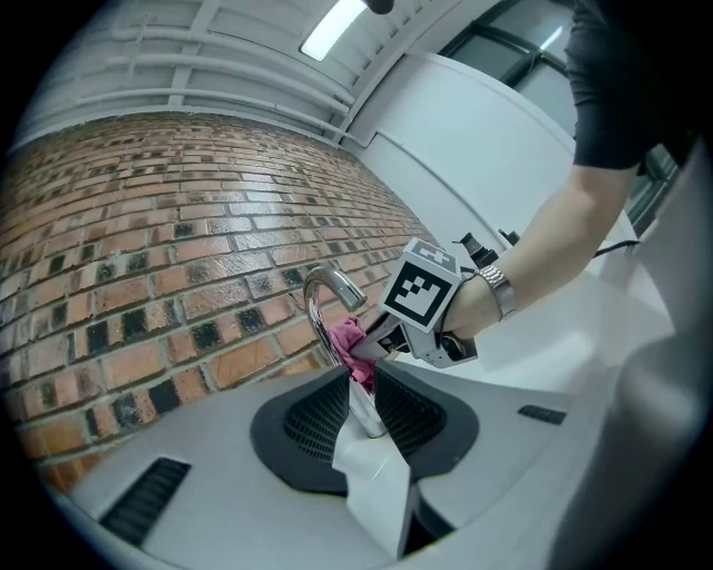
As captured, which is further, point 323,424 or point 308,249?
point 308,249

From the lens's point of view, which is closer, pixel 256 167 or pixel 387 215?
pixel 256 167

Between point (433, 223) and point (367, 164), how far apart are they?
95.2cm

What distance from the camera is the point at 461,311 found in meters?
0.168

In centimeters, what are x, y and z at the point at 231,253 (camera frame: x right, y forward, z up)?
(-26.8, 30.4, 6.4)

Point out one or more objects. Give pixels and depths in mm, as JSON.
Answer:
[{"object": "faucet", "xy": [340, 287], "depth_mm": 162}]

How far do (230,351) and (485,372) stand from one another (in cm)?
48.5

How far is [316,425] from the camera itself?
71 mm

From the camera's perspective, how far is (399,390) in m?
0.077

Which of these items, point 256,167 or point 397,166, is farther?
point 397,166

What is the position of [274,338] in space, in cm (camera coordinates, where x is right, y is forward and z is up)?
(-14.8, 27.4, -10.0)

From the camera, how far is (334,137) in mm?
1530

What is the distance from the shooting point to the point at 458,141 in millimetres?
1018

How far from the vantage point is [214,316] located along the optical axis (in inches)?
9.06

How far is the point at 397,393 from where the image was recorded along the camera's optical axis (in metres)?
0.079

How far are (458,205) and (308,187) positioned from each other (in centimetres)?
119.3

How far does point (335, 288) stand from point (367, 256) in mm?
437

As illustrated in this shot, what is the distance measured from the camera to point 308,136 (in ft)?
3.756
